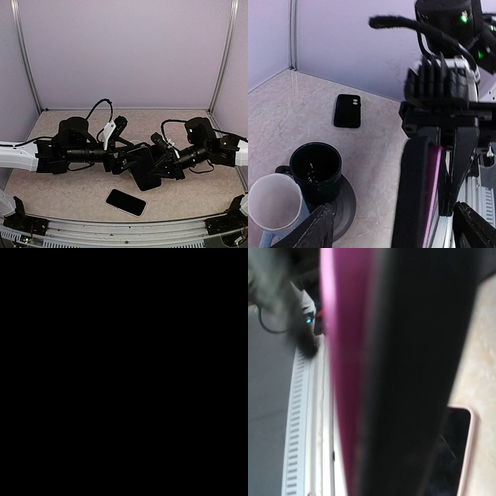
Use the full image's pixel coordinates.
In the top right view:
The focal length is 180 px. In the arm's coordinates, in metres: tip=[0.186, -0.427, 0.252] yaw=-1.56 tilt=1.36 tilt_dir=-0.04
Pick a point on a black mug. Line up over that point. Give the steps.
Black mug: pixel (317, 168)
Spot straight below the gripper: (392, 214)
Gap right in the image ≈ -0.108 m
Gap up in the image ≈ 0.173 m
Image right, in the arm's axes = (cos(yaw), sin(yaw)) = (cos(-1.56), sin(-1.56)) = (0.011, -1.000)
Image up, in the arm's axes = (-sin(yaw), cos(yaw)) = (1.000, 0.011)
Move = gap right * image right + gap up * image up = -0.108 * (0.011, -1.000) + 0.173 * (1.000, 0.011) = (0.172, 0.110) m
Target = tip + move = (0.186, -0.427) + (0.172, 0.110) = (0.358, -0.317) m
Length of the move = sqrt(0.172^2 + 0.110^2) = 0.204 m
Lined up already (within 0.02 m)? 0.204 >= 0.02, so no
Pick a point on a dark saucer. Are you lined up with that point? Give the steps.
Dark saucer: pixel (345, 201)
Spot straight below the gripper: (392, 214)
Gap right in the image ≈ -0.042 m
Gap up in the image ≈ 0.118 m
Image right, in the arm's axes = (cos(yaw), sin(yaw)) = (cos(-1.56), sin(-1.56)) = (0.011, -1.000)
Image up, in the arm's axes = (-sin(yaw), cos(yaw)) = (1.000, 0.011)
Move = gap right * image right + gap up * image up = -0.042 * (0.011, -1.000) + 0.118 * (1.000, 0.011) = (0.118, 0.043) m
Target = tip + move = (0.186, -0.427) + (0.118, 0.043) = (0.304, -0.384) m
Length of the move = sqrt(0.118^2 + 0.043^2) = 0.126 m
Lined up (within 0.02 m)? 0.126 >= 0.02, so no
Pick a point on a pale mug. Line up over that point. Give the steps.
Pale mug: pixel (273, 206)
Spot straight below the gripper: (392, 214)
Gap right in the image ≈ -0.153 m
Gap up in the image ≈ 0.057 m
Image right, in the arm's axes = (cos(yaw), sin(yaw)) = (cos(-1.56), sin(-1.56)) = (0.011, -1.000)
Image up, in the arm's axes = (-sin(yaw), cos(yaw)) = (1.000, 0.011)
Move = gap right * image right + gap up * image up = -0.153 * (0.011, -1.000) + 0.057 * (1.000, 0.011) = (0.055, 0.154) m
Target = tip + move = (0.186, -0.427) + (0.055, 0.154) = (0.241, -0.273) m
Length of the move = sqrt(0.055^2 + 0.154^2) = 0.164 m
Lined up already (within 0.02 m)? 0.164 >= 0.02, so no
